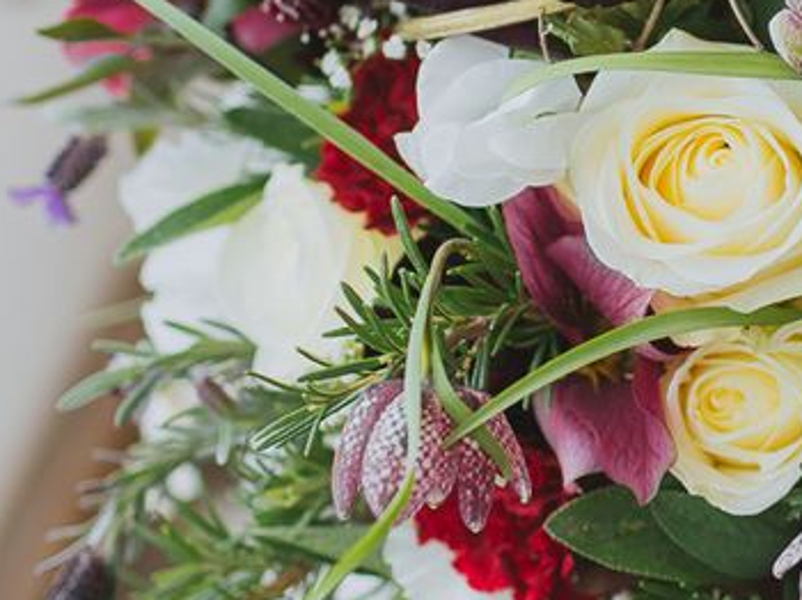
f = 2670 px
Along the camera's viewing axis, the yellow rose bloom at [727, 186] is 49.3 cm out.
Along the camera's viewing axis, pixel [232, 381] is 60.1 cm out.
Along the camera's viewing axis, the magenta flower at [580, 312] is 52.5 cm out.
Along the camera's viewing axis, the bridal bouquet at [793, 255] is 49.6 cm out.
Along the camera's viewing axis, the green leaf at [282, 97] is 49.7 cm out.
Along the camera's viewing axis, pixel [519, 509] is 54.2 cm out.
